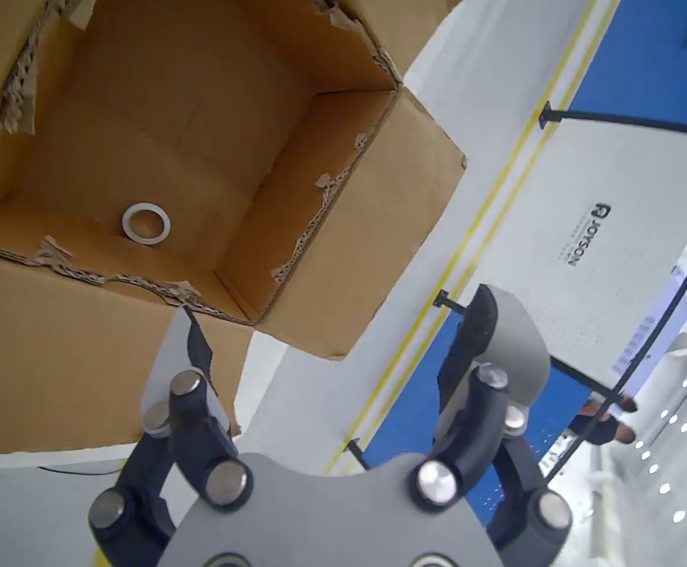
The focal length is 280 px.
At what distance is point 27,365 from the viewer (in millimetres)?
153

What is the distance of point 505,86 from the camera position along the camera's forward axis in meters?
1.497

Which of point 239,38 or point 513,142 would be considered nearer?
point 239,38

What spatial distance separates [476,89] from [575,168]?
2.426 feet

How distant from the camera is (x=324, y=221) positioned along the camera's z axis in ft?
0.913

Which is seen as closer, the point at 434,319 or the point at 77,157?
the point at 77,157

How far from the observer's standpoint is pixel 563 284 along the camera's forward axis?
1.459 m

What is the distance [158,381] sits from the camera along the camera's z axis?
0.086m

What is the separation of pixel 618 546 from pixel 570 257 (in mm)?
4059

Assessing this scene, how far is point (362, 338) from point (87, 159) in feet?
5.039

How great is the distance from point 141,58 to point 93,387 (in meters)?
0.312

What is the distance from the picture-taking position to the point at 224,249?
0.391m

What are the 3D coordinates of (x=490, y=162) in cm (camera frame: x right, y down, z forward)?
(91.4, -75.0, 171.2)

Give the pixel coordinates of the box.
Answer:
[354,203]

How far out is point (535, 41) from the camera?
4.889ft

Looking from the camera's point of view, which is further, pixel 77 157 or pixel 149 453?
pixel 77 157

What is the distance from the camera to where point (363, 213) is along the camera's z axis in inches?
11.41

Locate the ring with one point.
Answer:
[146,223]

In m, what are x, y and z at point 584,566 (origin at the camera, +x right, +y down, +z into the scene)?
(2.760, 3.226, 2.870)
